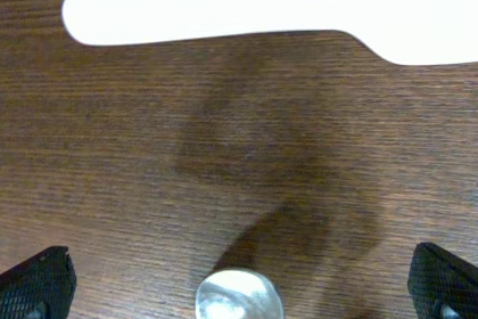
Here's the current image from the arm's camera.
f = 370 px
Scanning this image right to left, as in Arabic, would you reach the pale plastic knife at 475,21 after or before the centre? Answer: Before
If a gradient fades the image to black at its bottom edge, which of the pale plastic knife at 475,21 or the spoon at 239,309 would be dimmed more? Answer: The spoon
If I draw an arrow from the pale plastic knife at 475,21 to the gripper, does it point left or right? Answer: Left
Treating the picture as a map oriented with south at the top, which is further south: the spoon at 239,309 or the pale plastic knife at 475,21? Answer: The pale plastic knife
